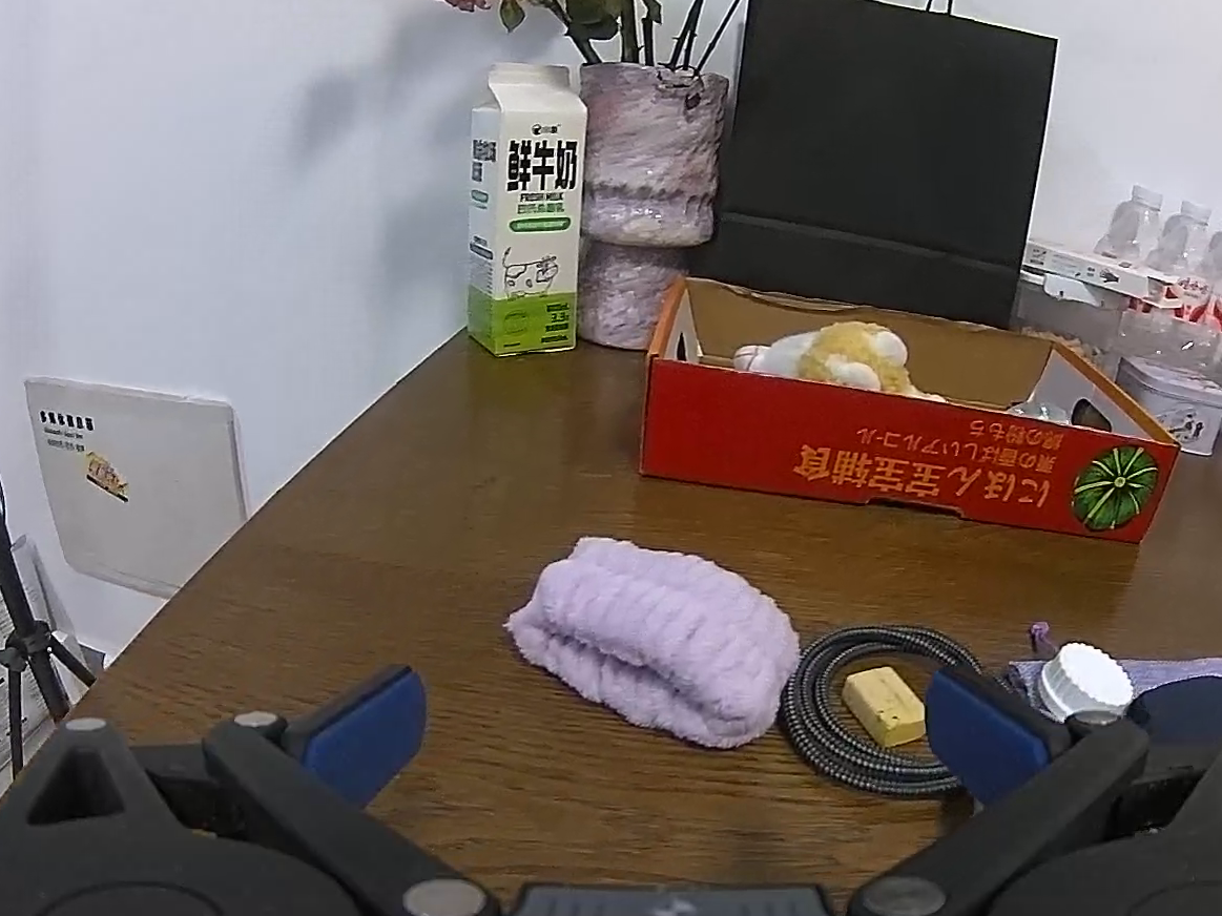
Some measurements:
<question>Moving the black paper bag at x=881, y=160 away from the photo's centre by pulling: which side is the puller on, left or right?</question>
<answer>right</answer>
<question>From one position equally far from both, which of the fluffy lilac cloth at x=665, y=639 or the black paper bag at x=881, y=160 would only fit entirely in the frame at a wider zoom?</question>
<answer>the black paper bag</answer>
